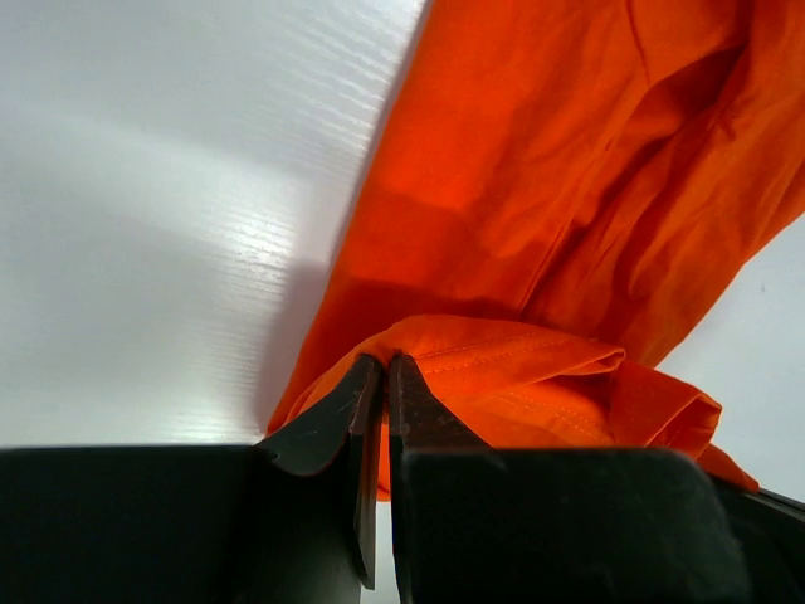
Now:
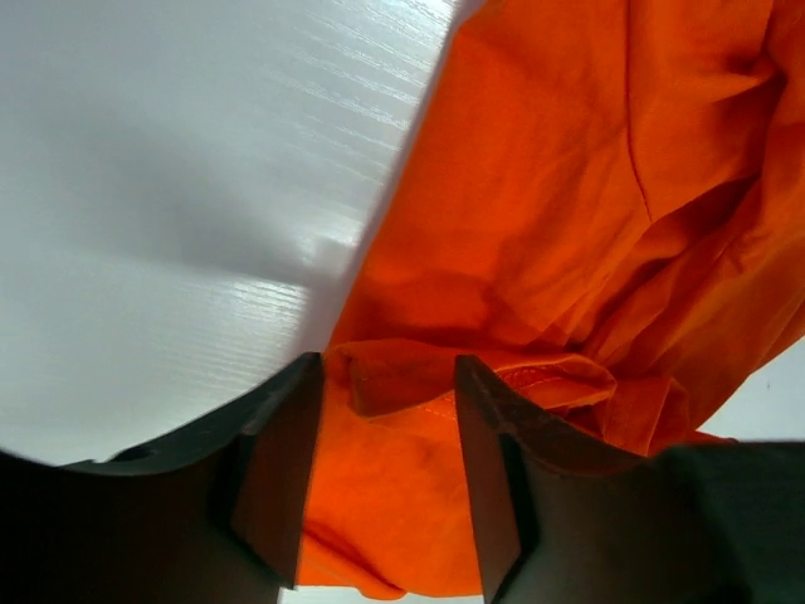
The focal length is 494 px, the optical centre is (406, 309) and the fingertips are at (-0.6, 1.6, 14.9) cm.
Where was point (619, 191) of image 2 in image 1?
[620, 51]
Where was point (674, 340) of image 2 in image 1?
[675, 225]
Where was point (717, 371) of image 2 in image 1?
[715, 260]
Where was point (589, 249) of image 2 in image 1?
[592, 113]
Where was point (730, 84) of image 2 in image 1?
out of view
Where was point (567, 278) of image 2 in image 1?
[573, 145]
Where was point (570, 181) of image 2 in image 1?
[574, 44]
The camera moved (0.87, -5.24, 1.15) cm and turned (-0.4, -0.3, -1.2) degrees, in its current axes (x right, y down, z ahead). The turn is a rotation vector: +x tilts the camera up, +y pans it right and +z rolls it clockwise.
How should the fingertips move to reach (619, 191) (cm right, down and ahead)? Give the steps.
In image 1: (620, 51)
Lens distortion: small
Corrected for the turn = (620, 51) rotated by (0.4, 0.3, 1.2) degrees = (629, 51)
Disparity in y = 51 - 191 = -140 px
Pixels from centre = 51 - 309 = -258 px
Depth = (focal length * move down - pixels from centre * move ahead) / disparity = (494 * (-5.24) - (-258) * 1.15) / (-140) = (-2588.56 - (-296.7)) / (-140) = -2291.86 / (-140) = 16.4 cm
Right of the camera = (x - centre x) * depth / focal length = (619 - 406) * 16.4 / 494 = 7.1 cm
Down from the camera = (y - centre y) * depth / focal length = (191 - 309) * 16.4 / 494 = -3.9 cm
Offset = (right, down, depth) - fingertips = (7.1, -3.9, 16.4) - (-0.6, 1.6, 14.9) = (7.7, -5.5, 1.5) cm
Would the fingertips close on that exact spot? no
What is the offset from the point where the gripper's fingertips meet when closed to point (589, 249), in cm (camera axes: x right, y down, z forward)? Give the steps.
In image 1: (592, 113)
Lens distortion: small
Corrected for the turn = (592, 113) rotated by (0.4, 0.3, 1.2) degrees = (600, 113)
Disparity in y = 113 - 249 = -136 px
Pixels from centre = 113 - 309 = -196 px
Depth = (focal length * move down - pixels from centre * move ahead) / disparity = (494 * (-5.24) - (-196) * 1.15) / (-136) = (-2588.56 - (-225.4)) / (-136) = -2363.16 / (-136) = 17.4 cm
Right of the camera = (x - centre x) * depth / focal length = (589 - 406) * 17.4 / 494 = 6.4 cm
Down from the camera = (y - centre y) * depth / focal length = (249 - 309) * 17.4 / 494 = -2.1 cm
Offset = (right, down, depth) - fingertips = (6.4, -2.1, 17.4) - (-0.6, 1.6, 14.9) = (7.0, -3.7, 2.5) cm
Would the fingertips close on that exact spot? no
